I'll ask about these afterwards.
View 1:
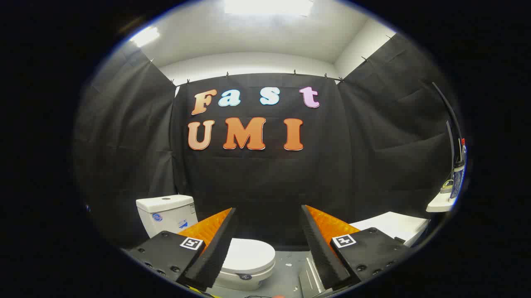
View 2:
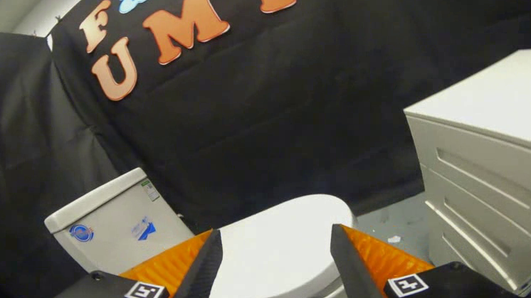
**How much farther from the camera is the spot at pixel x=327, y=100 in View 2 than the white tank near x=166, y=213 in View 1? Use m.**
0.65 m

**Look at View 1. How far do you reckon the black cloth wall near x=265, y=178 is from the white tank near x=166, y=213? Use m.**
0.96 m

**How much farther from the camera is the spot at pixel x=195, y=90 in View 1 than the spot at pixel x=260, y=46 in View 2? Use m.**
0.47 m

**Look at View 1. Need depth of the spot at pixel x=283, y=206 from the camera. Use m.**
1.21 m

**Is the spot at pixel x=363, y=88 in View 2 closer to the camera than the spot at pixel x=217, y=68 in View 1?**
Yes

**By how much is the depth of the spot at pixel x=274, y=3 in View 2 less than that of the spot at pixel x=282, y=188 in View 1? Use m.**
0.30 m

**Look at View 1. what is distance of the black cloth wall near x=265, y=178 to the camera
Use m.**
1.26 m

